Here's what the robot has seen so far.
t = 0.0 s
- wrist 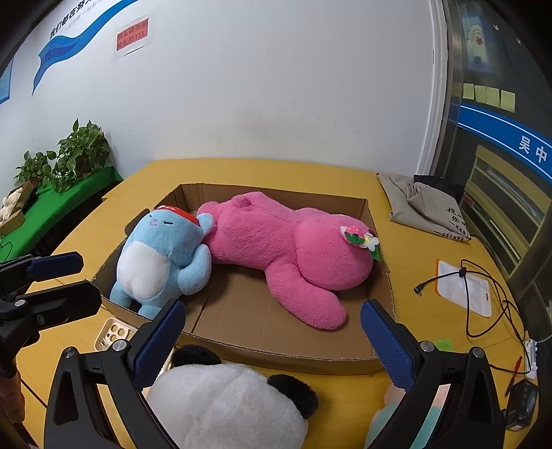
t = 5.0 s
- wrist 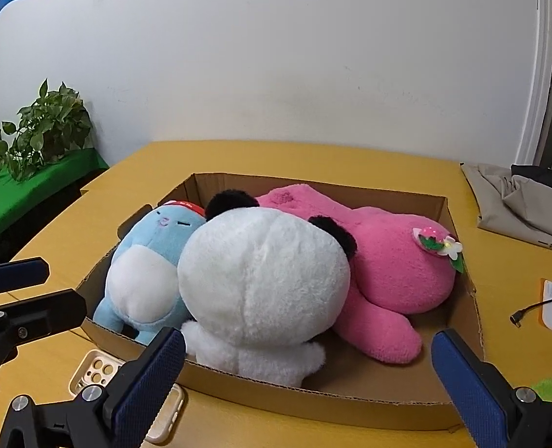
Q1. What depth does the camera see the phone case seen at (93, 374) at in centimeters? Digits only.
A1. 27.8

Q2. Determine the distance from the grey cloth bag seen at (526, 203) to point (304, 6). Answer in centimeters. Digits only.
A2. 75.8

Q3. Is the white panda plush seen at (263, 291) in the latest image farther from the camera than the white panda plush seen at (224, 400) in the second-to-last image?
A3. yes

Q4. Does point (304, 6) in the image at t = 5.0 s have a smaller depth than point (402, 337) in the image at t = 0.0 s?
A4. no

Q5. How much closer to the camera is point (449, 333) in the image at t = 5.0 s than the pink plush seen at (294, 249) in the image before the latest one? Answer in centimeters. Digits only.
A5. 21.1

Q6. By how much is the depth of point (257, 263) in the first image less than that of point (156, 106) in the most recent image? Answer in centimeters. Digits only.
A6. 65.0

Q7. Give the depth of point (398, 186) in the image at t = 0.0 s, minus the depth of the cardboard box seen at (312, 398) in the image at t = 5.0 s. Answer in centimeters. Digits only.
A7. 43.1

